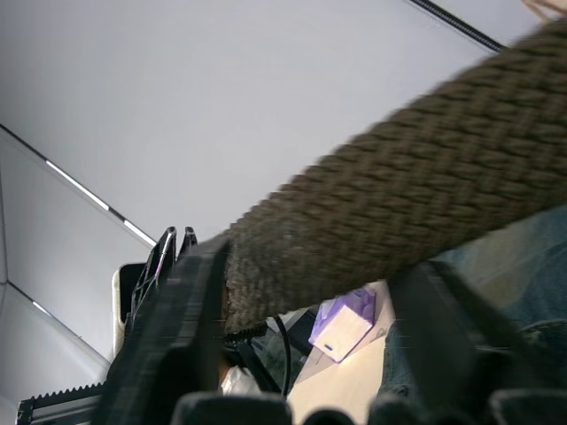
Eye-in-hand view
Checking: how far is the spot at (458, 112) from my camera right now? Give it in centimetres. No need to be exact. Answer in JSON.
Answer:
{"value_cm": 7}
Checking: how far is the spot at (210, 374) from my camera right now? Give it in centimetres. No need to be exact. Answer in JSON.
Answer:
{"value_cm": 7}
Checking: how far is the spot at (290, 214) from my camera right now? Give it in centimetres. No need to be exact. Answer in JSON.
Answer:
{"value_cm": 9}
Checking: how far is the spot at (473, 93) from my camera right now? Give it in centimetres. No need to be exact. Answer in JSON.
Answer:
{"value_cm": 7}
